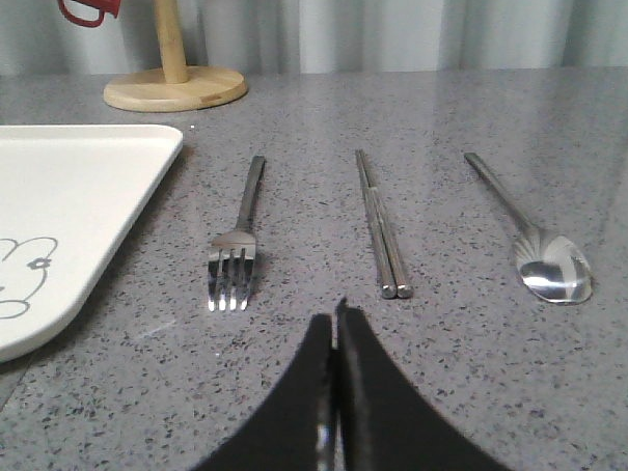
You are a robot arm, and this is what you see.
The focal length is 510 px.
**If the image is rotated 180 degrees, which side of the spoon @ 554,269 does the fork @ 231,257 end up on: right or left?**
right

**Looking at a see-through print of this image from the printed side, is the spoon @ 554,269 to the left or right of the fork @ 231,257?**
right

